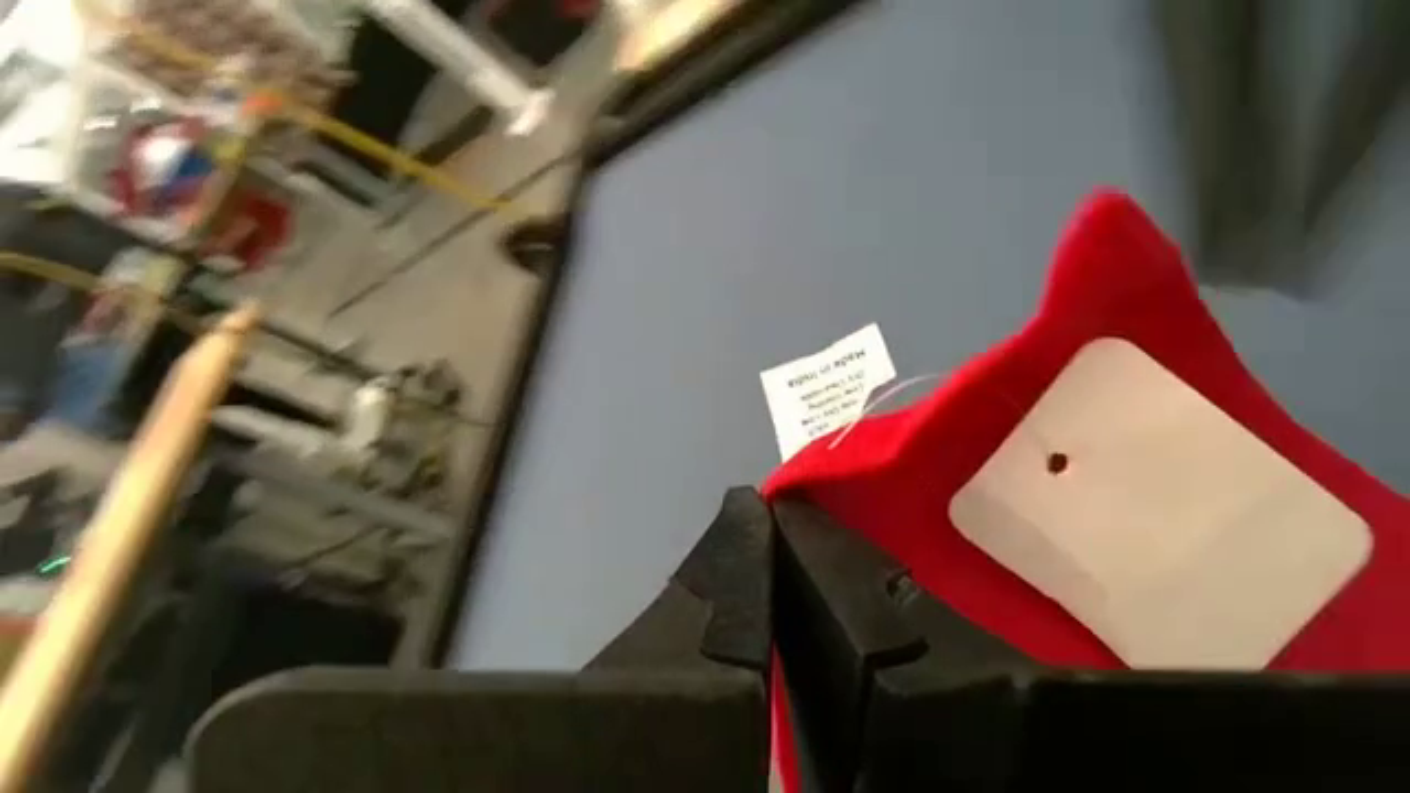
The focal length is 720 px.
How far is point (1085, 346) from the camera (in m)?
0.110
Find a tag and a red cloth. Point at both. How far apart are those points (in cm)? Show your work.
Tag: at (1133, 503), depth ≈ 11.1 cm
Red cloth: at (884, 481), depth ≈ 10.8 cm
Gap across the image ≈ 4.0 cm
Depth gap = 11.1 - 10.8 = 0.3 cm
Total distance = sqrt(gap across the image^2 + depth gap^2) = sqrt(4.0^2 + 0.3^2) = 4.0 cm
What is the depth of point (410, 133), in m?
4.822
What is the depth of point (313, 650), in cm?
210.5
